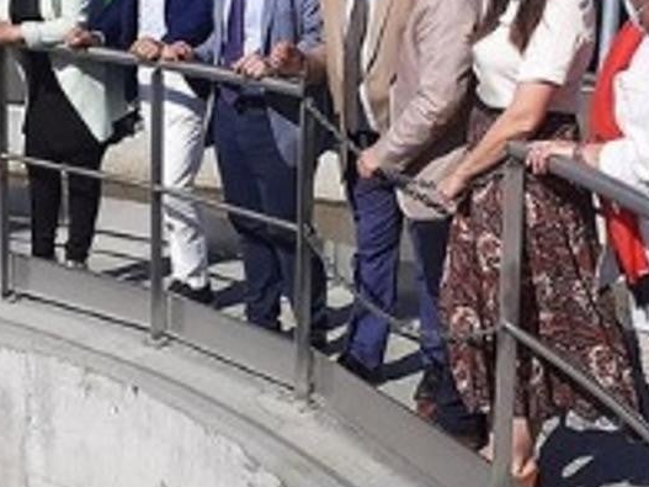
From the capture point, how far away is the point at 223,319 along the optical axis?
5429mm

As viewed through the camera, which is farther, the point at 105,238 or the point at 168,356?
the point at 105,238

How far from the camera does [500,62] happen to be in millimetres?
4370

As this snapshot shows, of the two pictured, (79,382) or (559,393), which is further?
(79,382)

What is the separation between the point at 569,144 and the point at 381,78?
1190 millimetres

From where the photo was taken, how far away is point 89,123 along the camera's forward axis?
6.02 metres

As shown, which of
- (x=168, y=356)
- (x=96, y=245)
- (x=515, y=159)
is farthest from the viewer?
(x=96, y=245)

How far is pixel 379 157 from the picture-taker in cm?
458

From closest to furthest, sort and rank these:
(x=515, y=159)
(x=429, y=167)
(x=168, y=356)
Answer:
(x=515, y=159) < (x=429, y=167) < (x=168, y=356)

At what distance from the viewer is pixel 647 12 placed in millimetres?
3398

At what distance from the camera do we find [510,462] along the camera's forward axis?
3.92 m

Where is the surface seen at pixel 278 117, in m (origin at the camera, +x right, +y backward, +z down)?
(-0.14, -5.57, -0.39)

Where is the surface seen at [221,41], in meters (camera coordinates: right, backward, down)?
(-0.33, -5.80, -0.65)

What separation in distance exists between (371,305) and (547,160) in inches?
45.9

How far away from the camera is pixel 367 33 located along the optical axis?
498cm

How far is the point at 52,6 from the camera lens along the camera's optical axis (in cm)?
605

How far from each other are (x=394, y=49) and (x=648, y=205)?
76.0 inches

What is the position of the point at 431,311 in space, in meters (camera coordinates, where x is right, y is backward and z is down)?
(0.29, -4.96, 0.19)

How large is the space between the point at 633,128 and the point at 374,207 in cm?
143

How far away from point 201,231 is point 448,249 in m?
1.91

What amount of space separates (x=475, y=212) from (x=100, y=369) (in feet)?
5.13

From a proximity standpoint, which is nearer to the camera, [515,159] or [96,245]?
[515,159]

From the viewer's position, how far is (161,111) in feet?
17.8
